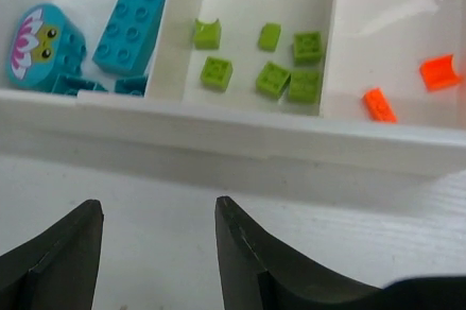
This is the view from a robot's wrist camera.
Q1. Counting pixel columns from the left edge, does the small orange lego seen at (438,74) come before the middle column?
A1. no

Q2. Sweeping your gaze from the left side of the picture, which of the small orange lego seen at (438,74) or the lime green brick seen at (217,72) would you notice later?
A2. the small orange lego

